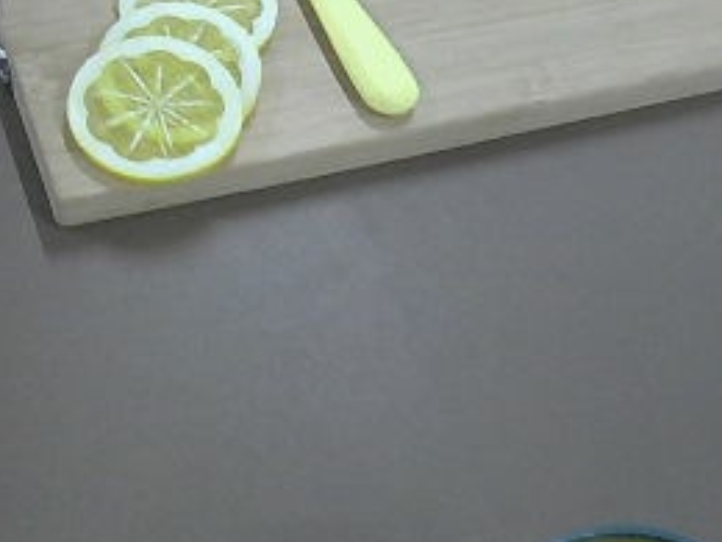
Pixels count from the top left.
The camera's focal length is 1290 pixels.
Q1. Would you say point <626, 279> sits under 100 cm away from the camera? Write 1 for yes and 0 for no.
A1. 1

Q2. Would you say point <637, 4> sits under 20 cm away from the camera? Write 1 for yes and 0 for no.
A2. 0

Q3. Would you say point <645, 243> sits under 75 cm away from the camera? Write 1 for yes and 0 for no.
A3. 1

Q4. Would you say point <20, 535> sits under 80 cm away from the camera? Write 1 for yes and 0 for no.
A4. 1

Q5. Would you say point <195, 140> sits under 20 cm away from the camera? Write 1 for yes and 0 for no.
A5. 0

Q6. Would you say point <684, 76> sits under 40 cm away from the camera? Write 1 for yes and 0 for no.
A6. 0

